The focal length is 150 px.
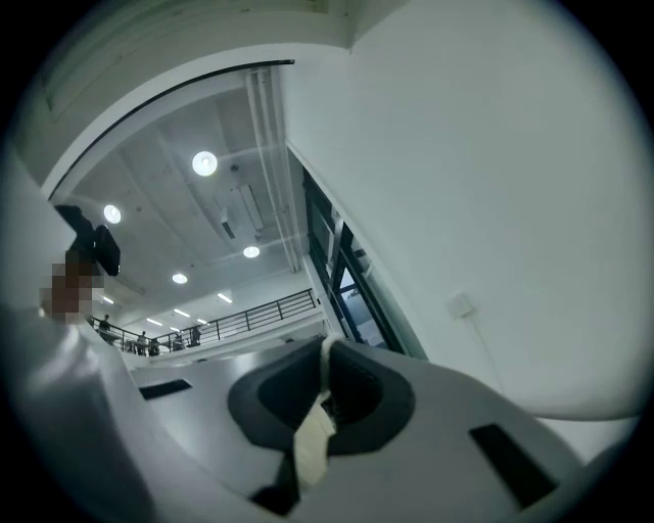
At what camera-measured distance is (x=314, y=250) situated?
4.568 m

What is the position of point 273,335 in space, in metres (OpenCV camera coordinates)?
(-1.977, 2.478, 4.872)

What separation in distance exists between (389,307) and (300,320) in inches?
161.91

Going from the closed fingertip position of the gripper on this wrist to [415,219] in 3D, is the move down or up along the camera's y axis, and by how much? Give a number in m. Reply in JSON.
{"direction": "up", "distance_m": 0.254}

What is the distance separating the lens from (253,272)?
19.877ft

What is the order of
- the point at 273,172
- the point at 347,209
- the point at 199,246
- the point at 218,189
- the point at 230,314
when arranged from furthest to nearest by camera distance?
the point at 230,314 → the point at 199,246 → the point at 218,189 → the point at 273,172 → the point at 347,209

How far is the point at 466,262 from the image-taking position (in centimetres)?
45.8

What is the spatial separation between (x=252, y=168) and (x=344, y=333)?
16.707 ft

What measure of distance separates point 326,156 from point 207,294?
7415 millimetres

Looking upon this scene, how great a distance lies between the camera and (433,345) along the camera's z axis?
0.686 metres

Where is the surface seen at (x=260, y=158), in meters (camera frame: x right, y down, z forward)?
(-1.797, -2.672, 3.289)

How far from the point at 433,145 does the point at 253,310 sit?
628.0 cm

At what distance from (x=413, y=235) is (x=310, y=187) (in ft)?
9.981

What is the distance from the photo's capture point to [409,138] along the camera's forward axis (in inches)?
19.08

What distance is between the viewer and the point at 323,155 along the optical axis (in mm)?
1264

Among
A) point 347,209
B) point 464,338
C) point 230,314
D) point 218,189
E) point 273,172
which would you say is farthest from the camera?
point 230,314

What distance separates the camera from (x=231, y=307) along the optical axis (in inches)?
219.52

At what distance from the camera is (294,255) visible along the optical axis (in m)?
5.635

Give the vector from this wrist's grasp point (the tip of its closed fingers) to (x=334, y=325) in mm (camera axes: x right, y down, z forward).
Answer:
(117, 1691, 4091)

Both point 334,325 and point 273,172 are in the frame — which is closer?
point 273,172

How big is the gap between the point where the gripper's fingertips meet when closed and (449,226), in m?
0.619

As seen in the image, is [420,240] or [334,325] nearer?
[420,240]

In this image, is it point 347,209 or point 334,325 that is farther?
point 334,325

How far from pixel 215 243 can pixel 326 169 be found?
497.8cm

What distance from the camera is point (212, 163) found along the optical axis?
247.2 centimetres

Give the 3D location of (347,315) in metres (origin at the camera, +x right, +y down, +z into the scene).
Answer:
(0.385, 1.156, 3.362)

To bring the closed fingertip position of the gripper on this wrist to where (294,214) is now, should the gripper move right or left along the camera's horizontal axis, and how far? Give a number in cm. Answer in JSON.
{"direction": "left", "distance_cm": 95.1}
